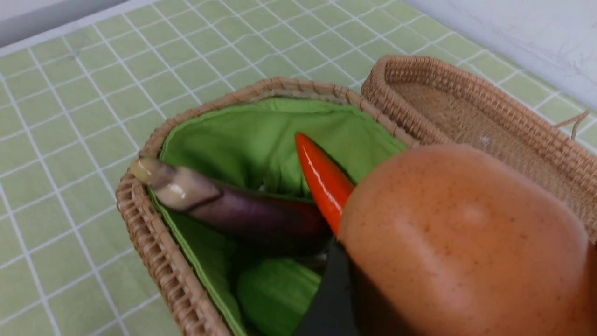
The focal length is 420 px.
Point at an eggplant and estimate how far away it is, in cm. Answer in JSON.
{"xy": [278, 224], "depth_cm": 27.4}
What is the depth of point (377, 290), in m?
0.104
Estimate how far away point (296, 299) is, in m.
0.261
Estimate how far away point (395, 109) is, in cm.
29.9
